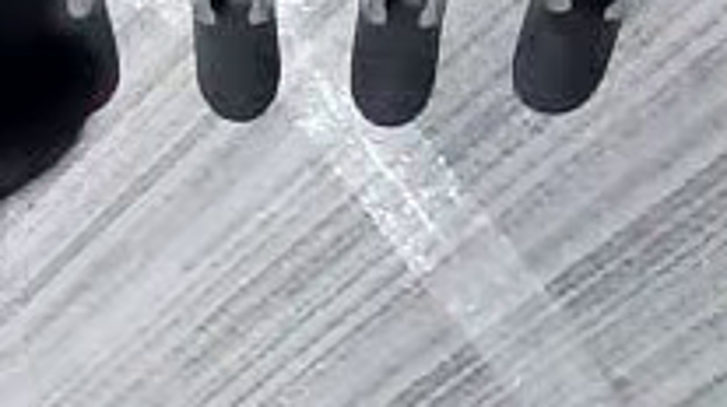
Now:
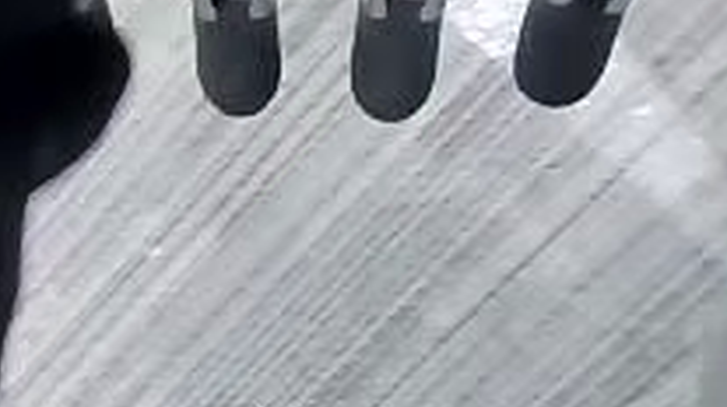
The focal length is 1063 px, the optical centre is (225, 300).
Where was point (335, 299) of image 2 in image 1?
out of view
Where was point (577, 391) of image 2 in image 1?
out of view
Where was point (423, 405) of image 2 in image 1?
out of view
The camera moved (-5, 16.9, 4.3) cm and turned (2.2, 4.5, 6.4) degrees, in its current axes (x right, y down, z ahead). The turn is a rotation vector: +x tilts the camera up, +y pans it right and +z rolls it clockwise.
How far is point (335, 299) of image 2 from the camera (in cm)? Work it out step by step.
Same point in image 1: out of view, so can't triangulate
Depth by eye ~ 61.4 cm
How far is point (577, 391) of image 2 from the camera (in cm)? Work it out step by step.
Same point in image 1: out of view, so can't triangulate
Depth by eye ~ 56.7 cm
